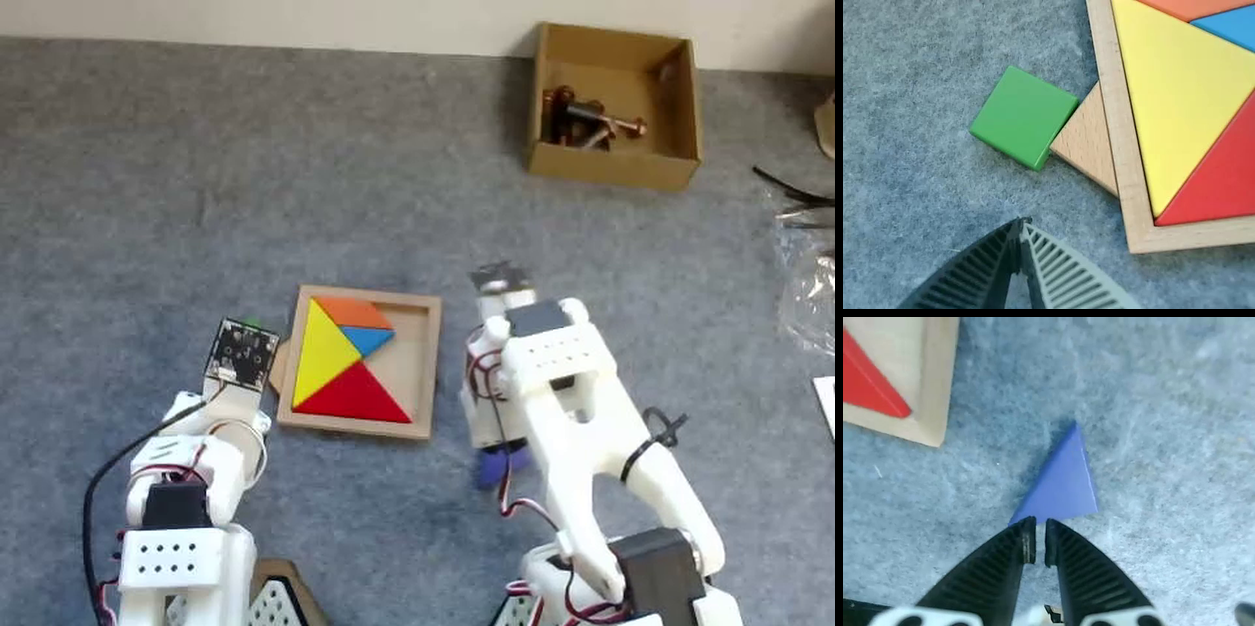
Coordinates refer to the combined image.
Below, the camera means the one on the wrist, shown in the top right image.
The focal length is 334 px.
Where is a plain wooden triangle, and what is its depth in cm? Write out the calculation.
Position in the image: (1088, 141)
Endpoints: (1050, 148), (1108, 138)
Span in pixels = √((1108 − 1050)² + (148 − 138)²) = 59 px
True span ≈ 2.4 cm
Depth = focal length × true span / span in pixels = 334 × 2.4 / 59 = 13.6 cm
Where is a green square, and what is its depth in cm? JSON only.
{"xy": [1023, 114], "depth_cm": 14.5}
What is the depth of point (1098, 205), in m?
0.141
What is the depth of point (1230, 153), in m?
0.120
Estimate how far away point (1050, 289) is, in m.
0.090
